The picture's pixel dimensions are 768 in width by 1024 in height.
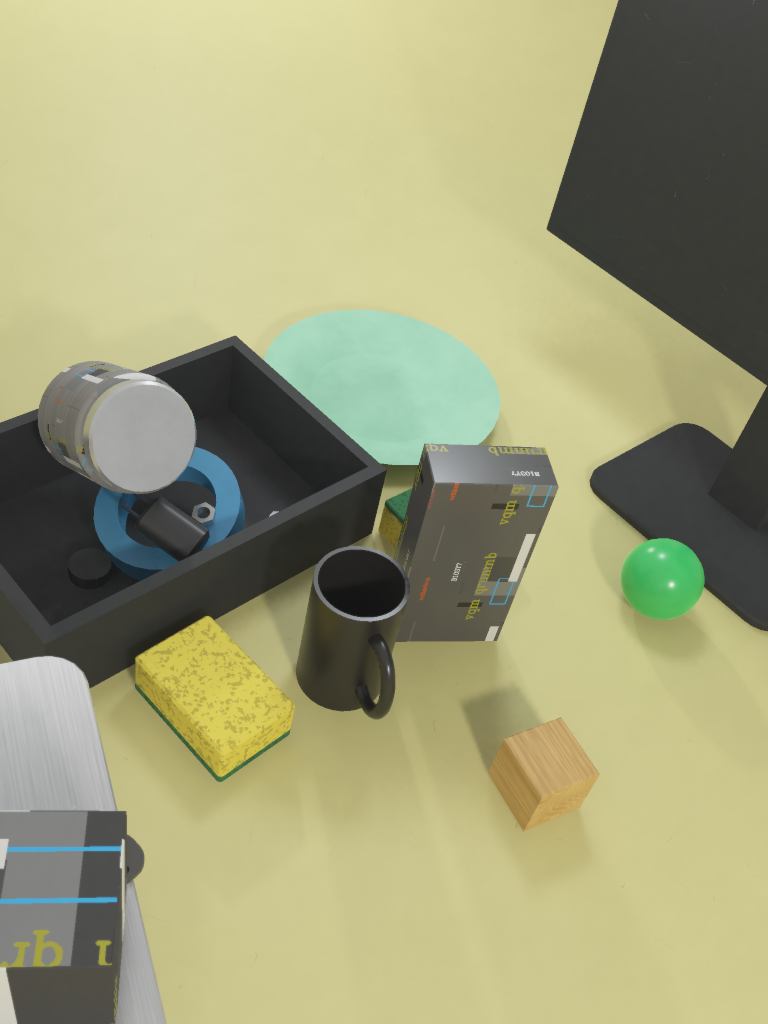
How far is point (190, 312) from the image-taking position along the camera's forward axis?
1067mm

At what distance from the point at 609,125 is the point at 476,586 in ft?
1.40

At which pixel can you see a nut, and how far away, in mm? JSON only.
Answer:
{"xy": [201, 509], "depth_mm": 805}

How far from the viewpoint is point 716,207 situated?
86.2 centimetres

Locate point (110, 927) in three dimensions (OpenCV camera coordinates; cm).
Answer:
(-10.7, 16.3, 41.7)

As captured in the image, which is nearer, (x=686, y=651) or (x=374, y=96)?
(x=686, y=651)

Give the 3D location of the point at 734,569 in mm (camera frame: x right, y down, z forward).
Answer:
(306, 50, 927)

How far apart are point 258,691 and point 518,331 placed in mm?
573

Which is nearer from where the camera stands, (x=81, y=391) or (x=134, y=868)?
(x=134, y=868)

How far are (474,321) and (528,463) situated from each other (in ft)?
1.47

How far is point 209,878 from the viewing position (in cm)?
66.6

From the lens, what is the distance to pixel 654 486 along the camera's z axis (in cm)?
98.7

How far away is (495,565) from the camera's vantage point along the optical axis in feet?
2.52

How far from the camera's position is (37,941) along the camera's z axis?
1.341 ft

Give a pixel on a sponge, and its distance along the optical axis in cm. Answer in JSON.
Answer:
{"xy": [213, 697], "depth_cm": 71.5}

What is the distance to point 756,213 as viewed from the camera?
0.84 meters

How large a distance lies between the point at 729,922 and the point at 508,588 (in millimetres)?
269

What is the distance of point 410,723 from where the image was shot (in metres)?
0.77

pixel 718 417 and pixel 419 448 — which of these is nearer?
pixel 419 448
